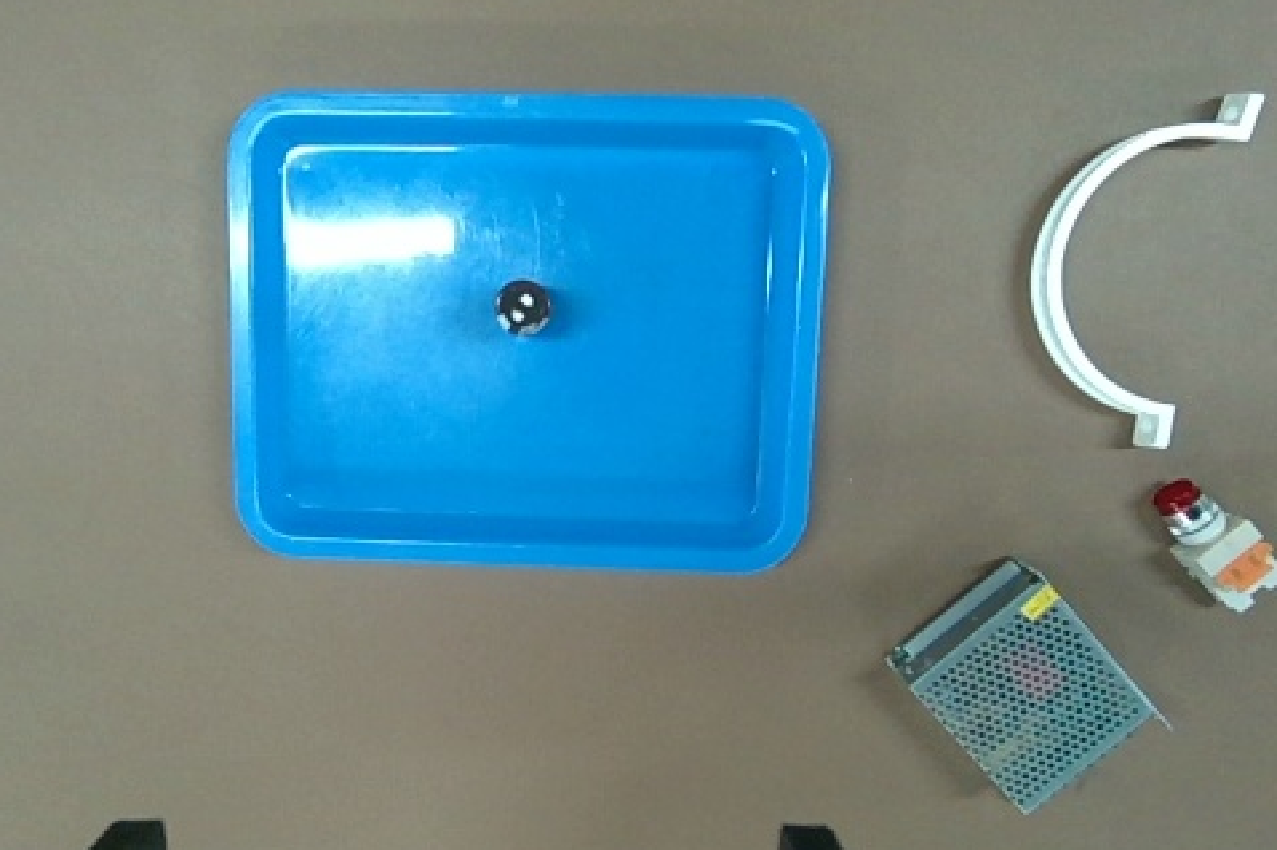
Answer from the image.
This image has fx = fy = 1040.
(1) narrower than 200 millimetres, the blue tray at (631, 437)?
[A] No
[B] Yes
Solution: A
